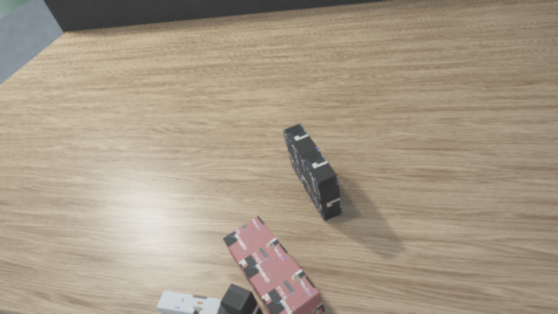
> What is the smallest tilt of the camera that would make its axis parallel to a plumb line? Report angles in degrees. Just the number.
47
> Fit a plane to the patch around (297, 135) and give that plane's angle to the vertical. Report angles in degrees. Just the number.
90
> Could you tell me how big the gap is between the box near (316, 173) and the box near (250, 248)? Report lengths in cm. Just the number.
7.9
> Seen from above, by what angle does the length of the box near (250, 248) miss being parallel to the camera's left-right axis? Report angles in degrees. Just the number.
57
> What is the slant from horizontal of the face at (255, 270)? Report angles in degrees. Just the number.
0
